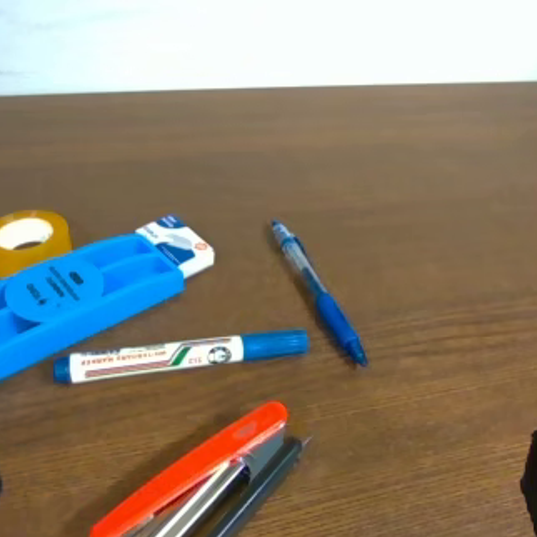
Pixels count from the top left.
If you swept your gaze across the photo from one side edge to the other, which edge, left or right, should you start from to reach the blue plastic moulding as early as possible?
left
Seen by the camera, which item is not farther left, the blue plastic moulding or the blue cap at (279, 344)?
the blue cap
